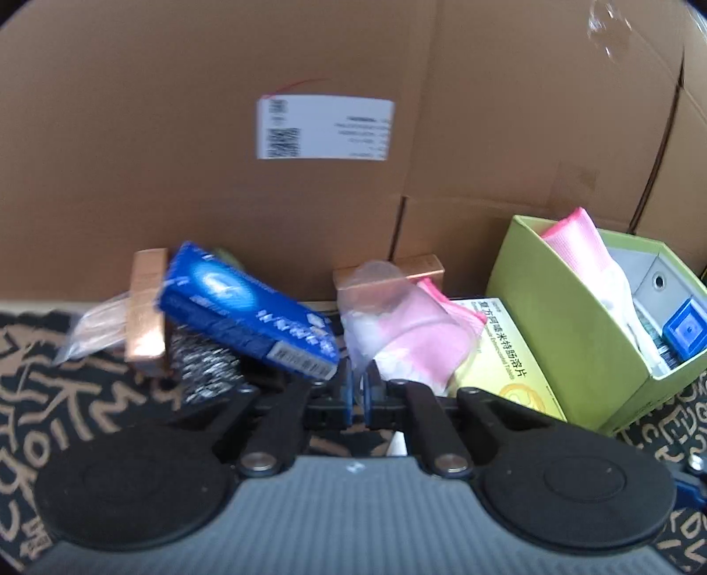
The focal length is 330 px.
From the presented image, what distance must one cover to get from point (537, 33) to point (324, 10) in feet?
0.51

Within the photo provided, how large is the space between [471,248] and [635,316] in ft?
0.53

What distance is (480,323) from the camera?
220mm

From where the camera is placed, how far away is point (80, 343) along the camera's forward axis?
166 millimetres

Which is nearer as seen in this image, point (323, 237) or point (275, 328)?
point (275, 328)

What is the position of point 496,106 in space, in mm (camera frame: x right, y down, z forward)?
(102, -130, 195)

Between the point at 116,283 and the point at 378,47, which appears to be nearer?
the point at 378,47

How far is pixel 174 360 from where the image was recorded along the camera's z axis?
0.16 metres

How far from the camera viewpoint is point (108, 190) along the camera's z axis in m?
0.17

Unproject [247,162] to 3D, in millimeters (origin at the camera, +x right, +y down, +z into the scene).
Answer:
(-66, -78, 188)

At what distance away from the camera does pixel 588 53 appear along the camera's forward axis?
6.61 inches

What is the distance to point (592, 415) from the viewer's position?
0.489ft

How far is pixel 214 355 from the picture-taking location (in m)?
0.16

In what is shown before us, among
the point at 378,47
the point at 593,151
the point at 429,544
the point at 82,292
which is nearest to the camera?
the point at 429,544

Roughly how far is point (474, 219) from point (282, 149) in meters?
0.16

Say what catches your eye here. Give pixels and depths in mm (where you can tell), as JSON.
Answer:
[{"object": "clear bag", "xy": [398, 327]}, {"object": "yellow box", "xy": [504, 354], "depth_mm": 206}]

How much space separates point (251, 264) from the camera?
0.24m

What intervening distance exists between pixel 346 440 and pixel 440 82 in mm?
226
